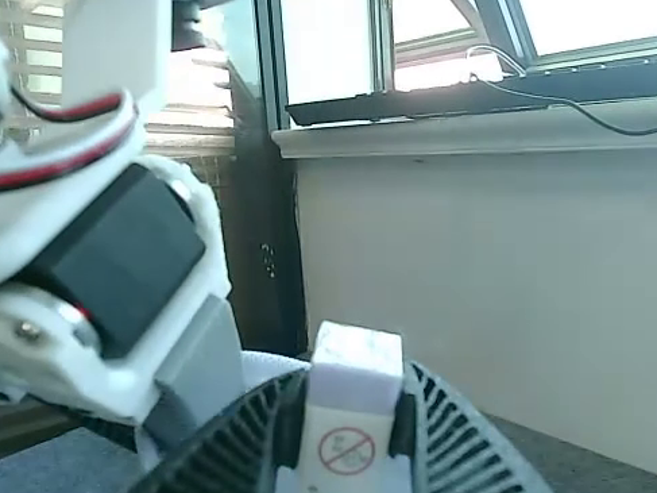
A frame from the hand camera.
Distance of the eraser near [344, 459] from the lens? 0.12 m
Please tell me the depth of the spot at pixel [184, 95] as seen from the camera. 0.69 m
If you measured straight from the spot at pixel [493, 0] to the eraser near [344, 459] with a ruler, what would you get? 0.89 m
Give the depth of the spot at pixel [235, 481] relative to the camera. 0.09 m
